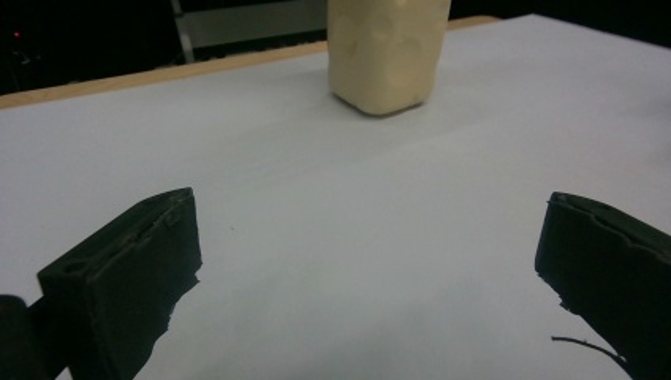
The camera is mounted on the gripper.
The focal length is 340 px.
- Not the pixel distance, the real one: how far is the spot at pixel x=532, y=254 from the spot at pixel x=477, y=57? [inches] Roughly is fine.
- Roughly 13 in.
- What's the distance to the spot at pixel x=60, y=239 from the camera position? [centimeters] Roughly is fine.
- About 20 cm.
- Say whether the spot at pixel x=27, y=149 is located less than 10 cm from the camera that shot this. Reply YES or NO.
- NO
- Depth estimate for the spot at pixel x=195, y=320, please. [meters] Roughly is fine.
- It's roughly 0.16 m from the lens.
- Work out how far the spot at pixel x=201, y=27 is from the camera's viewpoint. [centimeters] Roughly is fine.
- Close to 153 cm.
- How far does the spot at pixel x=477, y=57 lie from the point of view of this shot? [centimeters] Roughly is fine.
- Its depth is about 44 cm.
